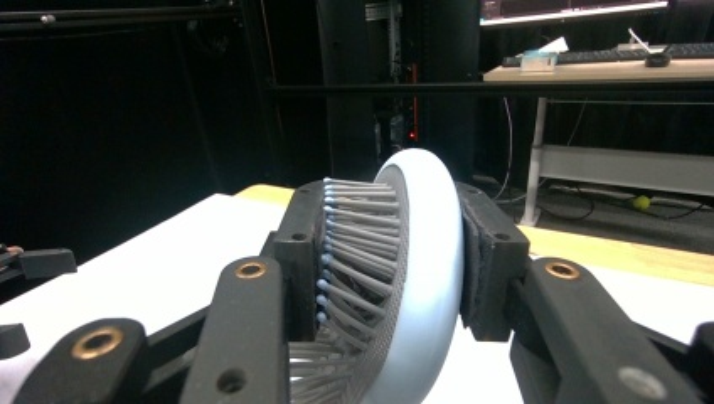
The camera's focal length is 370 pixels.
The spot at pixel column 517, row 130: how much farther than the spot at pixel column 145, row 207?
38 cm
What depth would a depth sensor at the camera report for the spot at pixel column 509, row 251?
8 cm
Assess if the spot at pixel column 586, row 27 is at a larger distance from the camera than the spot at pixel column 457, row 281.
yes
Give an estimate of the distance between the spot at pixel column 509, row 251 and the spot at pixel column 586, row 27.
176 cm
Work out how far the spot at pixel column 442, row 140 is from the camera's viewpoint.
185 cm
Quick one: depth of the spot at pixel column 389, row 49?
204 cm
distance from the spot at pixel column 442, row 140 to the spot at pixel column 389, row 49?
63 cm
